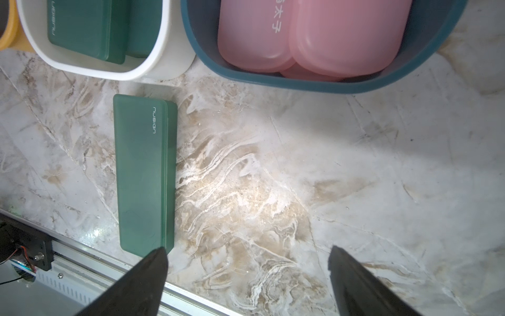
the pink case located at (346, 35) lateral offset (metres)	right: 0.061
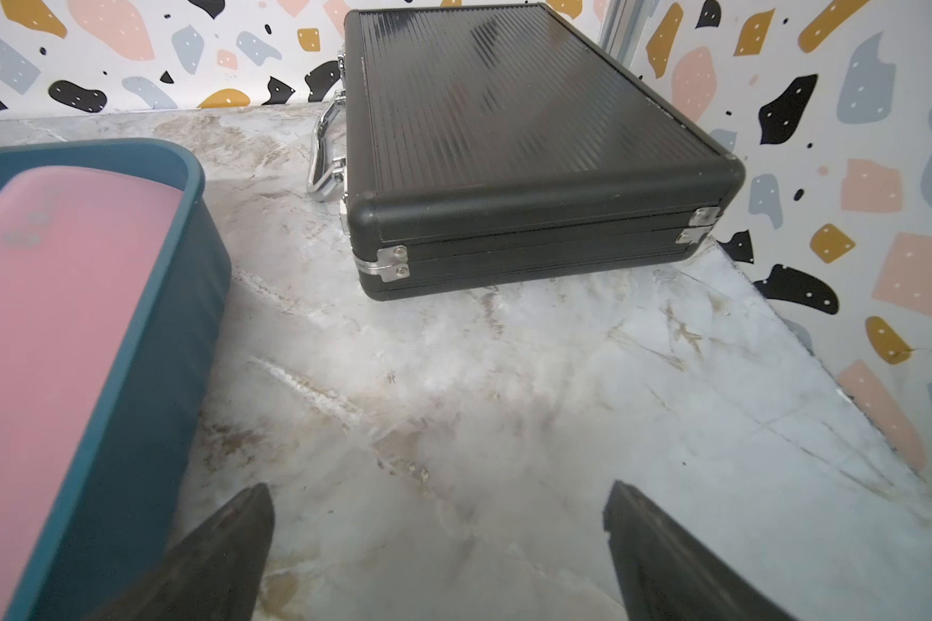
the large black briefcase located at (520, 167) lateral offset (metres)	right: 0.038
